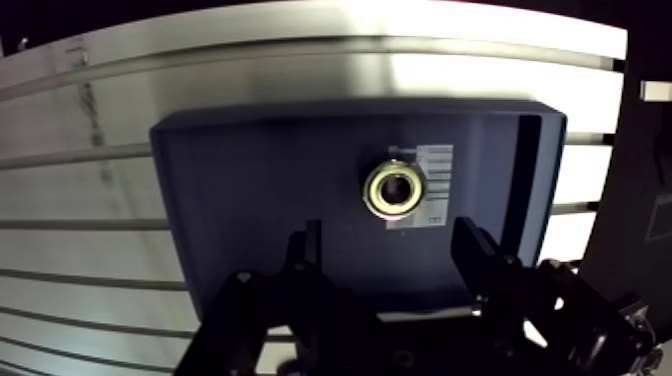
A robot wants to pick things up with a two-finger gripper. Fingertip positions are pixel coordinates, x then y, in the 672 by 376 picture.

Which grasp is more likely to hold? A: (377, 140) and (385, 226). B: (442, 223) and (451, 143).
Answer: A

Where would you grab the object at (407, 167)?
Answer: [[346, 202], [441, 164]]

